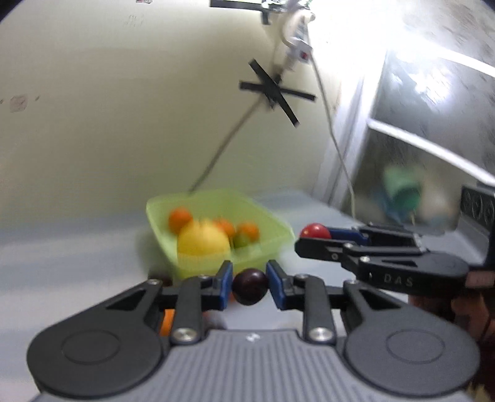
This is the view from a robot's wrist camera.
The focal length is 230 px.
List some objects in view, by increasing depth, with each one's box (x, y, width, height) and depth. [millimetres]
yellow fruit: [177, 220, 53, 36], 264 mm
orange fruit: [213, 218, 23, 21], 330 mm
orange fruit: [168, 207, 25, 28], 341 mm
green fruit: [233, 233, 18, 16], 342 mm
orange fruit: [237, 221, 23, 21], 354 mm
light green bowl: [146, 189, 149, 90], 418 mm

